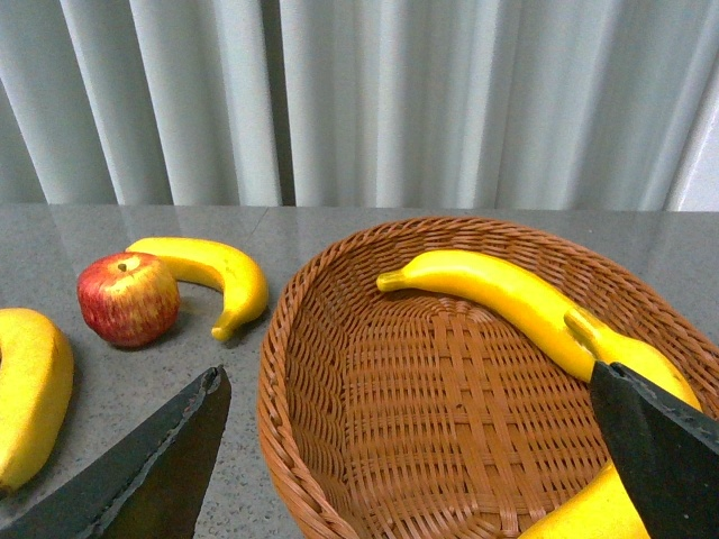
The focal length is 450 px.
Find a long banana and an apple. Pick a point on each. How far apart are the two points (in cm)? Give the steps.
Long banana: pixel (563, 328), depth ≈ 30.6 cm
Apple: pixel (128, 294), depth ≈ 32.8 cm
Offset in the image plane ≈ 31.1 cm
Depth offset = 32.8 - 30.6 = 2.2 cm
Total distance = √(offset in the image plane² + depth offset²) = √(31.1² + 2.2²) = 31.2 cm
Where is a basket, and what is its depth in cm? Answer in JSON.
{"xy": [416, 418], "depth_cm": 28.0}
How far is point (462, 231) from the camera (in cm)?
40.4
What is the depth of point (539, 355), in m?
0.330
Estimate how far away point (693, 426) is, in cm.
7.5
